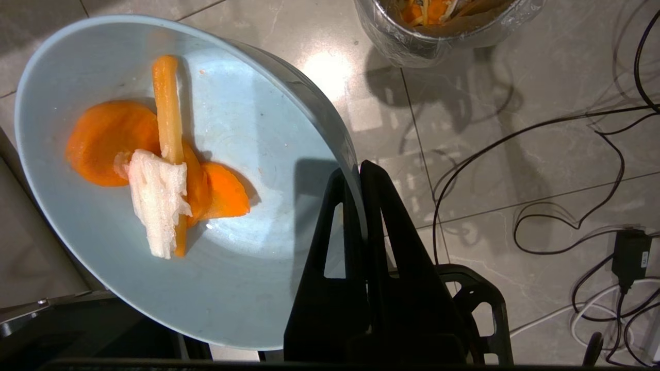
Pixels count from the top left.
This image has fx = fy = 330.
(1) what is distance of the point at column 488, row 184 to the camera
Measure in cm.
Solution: 75.0 centimeters, roughly.
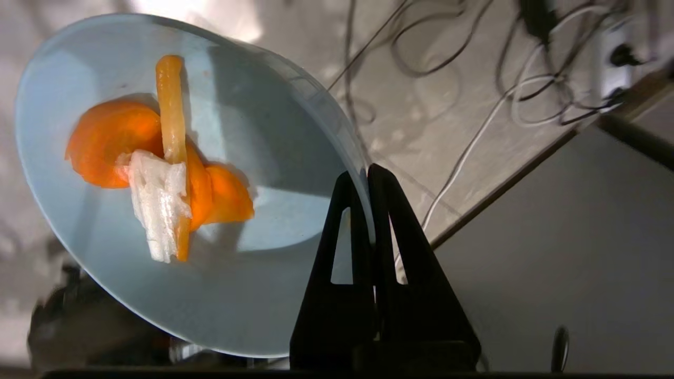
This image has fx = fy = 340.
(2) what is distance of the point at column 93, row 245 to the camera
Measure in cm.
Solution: 13.2 centimeters, roughly.
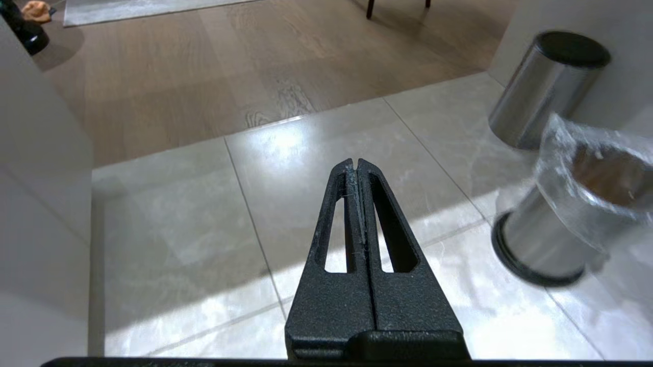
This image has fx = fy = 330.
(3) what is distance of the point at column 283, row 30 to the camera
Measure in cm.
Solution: 170.6 centimeters, roughly.
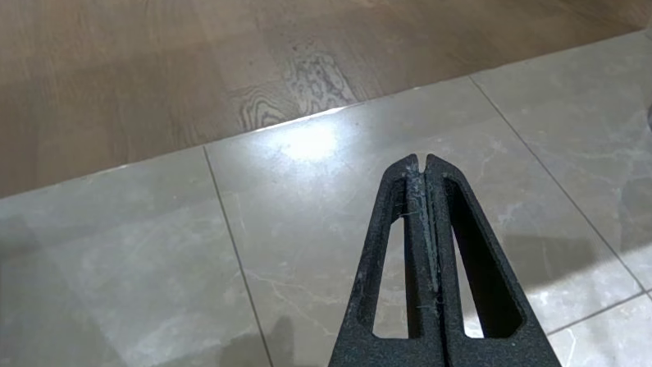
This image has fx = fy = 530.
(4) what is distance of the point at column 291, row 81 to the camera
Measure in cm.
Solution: 128.1 centimeters, roughly.
